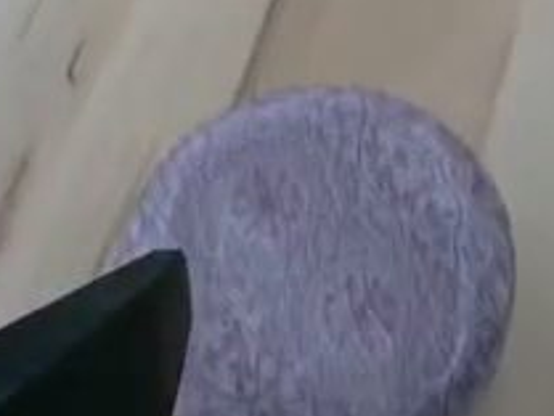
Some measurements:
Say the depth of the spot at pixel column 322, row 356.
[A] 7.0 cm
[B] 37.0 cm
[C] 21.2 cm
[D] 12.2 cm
D
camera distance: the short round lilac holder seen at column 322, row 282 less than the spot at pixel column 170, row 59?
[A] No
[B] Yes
B
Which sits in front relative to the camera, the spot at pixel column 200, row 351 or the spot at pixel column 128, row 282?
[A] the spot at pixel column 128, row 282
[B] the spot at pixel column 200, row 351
A
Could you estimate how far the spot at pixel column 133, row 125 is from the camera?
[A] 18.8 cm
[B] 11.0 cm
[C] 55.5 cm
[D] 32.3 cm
A
